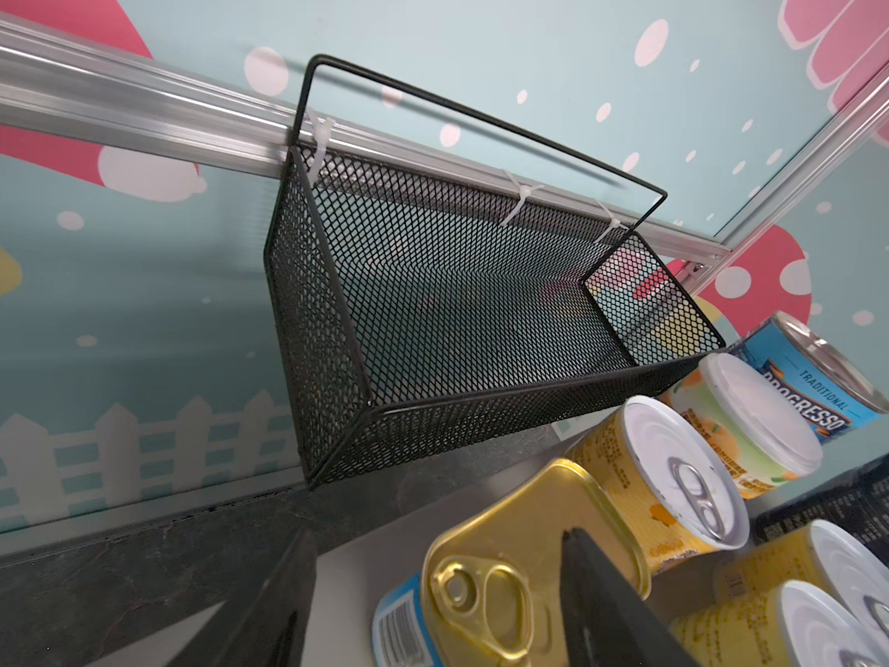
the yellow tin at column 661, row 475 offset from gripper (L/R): Right: 11 cm
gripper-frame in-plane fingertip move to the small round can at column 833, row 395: Right: 26 cm; down: 6 cm
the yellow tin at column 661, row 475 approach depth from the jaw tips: 7 cm
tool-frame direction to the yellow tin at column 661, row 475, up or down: Down
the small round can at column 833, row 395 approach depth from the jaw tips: 14 cm
